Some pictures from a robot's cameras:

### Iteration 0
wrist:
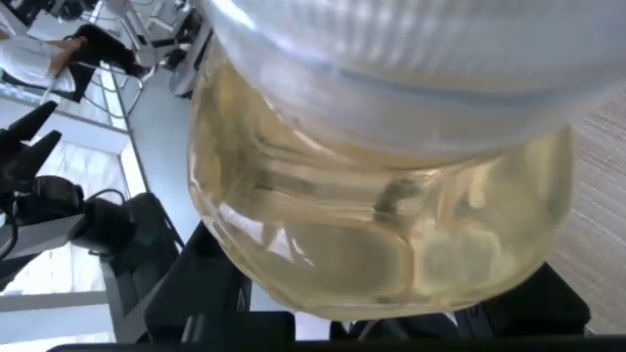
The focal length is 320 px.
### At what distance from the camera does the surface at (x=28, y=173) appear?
Roughly 0.407 m

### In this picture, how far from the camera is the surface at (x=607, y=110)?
Roughly 0.259 m

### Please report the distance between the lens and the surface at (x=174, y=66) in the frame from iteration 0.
Roughly 2.120 m


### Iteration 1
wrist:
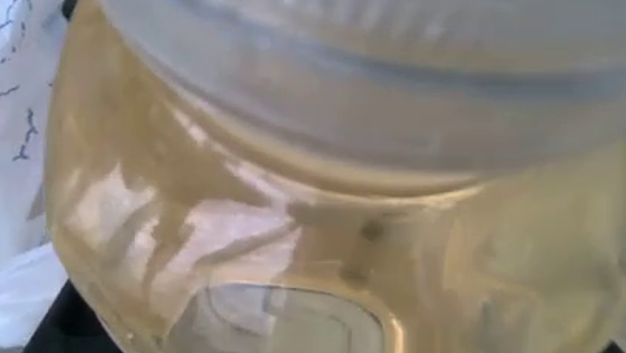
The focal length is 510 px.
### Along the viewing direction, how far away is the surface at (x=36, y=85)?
Roughly 0.382 m


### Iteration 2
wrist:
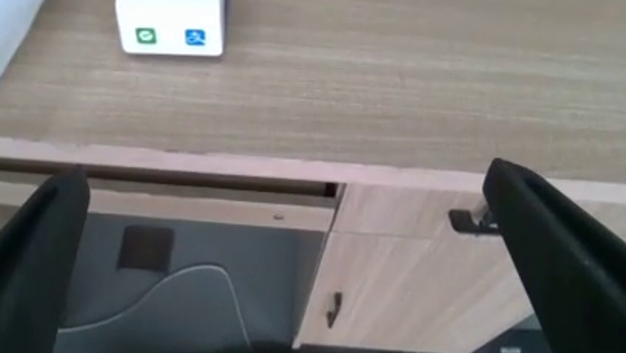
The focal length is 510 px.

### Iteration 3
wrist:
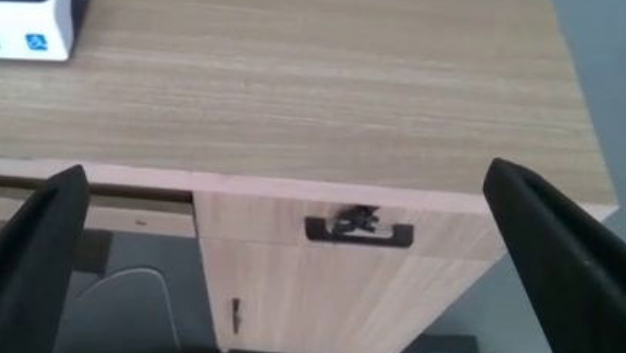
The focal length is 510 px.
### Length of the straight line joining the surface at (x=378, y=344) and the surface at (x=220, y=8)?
Roughly 0.602 m

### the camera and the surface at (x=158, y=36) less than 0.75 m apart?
Yes

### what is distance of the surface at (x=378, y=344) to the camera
Roughly 0.856 m

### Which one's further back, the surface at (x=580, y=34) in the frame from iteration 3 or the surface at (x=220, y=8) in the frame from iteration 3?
The surface at (x=580, y=34) in the frame from iteration 3

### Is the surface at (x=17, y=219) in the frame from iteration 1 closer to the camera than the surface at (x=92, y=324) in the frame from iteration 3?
Yes

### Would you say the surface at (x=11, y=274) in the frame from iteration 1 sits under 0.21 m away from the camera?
No

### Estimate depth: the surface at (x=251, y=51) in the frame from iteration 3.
Roughly 0.486 m

